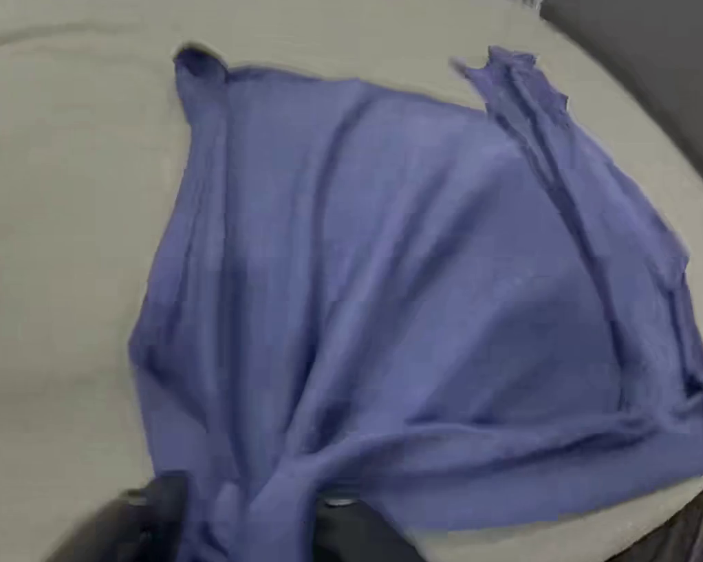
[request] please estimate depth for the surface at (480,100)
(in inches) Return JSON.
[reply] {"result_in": 16.7}
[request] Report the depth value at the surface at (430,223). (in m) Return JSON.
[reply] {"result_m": 0.247}
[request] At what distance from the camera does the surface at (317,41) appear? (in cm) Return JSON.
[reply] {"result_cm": 40.2}
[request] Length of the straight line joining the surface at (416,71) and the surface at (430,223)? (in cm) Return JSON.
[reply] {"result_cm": 26.6}
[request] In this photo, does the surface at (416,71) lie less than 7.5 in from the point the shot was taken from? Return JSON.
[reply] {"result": false}
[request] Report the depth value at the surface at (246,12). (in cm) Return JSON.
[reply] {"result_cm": 42.1}
